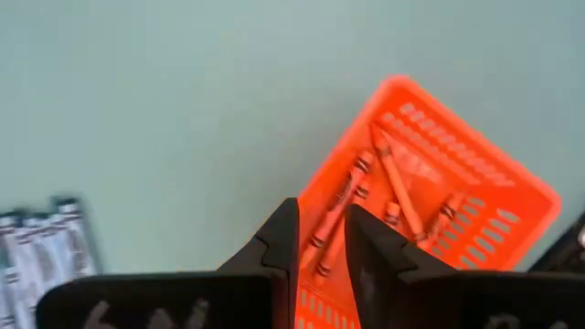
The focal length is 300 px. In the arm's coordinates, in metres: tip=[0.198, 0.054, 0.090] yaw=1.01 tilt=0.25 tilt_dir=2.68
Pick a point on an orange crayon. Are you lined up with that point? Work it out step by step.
Orange crayon: pixel (337, 215)
Where the gripper would land: (316, 177)
Error right in the picture ≈ 0.014 m
Error up in the picture ≈ -0.024 m
Picture right, in the arm's axes = (cos(yaw), sin(yaw)) = (cos(1.01), sin(1.01)) = (0.532, 0.847)
Picture up, in the arm's axes = (-sin(yaw), cos(yaw)) = (-0.847, 0.532)
Move = error right · picture right + error up · picture up = 0.014 · (0.532, 0.847) + (-0.024) · (-0.847, 0.532) = (0.028, -0.001) m
New position = tip + move = (0.198, 0.054) + (0.028, -0.001) = (0.226, 0.053) m
Distance to move = √(0.028² + (-0.001)²) = 0.028 m
Lined up (within 0.02 m)? 0.028 ≥ 0.02, so no
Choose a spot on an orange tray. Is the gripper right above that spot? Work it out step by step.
Orange tray: pixel (430, 183)
Where the gripper would land: (316, 177)
Error right in the picture ≈ 0.076 m
Error up in the picture ≈ -0.005 m
Picture right, in the arm's axes = (cos(yaw), sin(yaw)) = (cos(1.01), sin(1.01)) = (0.532, 0.847)
Picture up, in the arm's axes = (-sin(yaw), cos(yaw)) = (-0.847, 0.532)
Move = error right · picture right + error up · picture up = 0.076 · (0.532, 0.847) + (-0.005) · (-0.847, 0.532) = (0.045, 0.062) m
New position = tip + move = (0.198, 0.054) + (0.045, 0.062) = (0.243, 0.116) m
Distance to move = √(0.045² + 0.062²) = 0.077 m
Lined up (within 0.02 m)? 0.077 ≥ 0.02, so no
